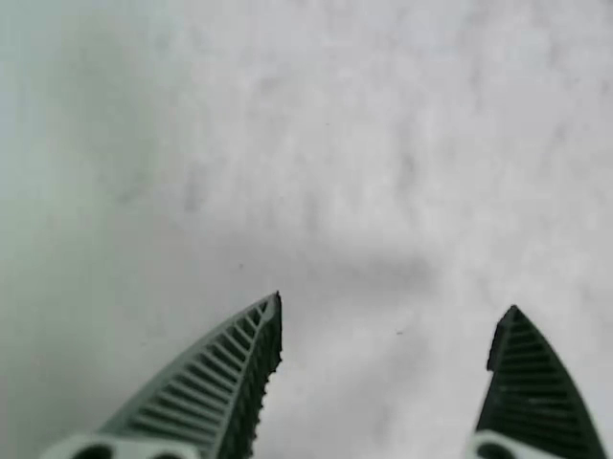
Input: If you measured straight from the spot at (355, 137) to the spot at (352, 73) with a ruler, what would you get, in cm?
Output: 2.3
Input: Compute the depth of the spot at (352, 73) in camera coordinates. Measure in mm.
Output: 152
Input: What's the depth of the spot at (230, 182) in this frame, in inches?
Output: 6.3
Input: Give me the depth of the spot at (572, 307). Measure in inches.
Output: 5.5
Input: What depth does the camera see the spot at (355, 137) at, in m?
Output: 0.152
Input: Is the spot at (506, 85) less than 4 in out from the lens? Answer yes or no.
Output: No.
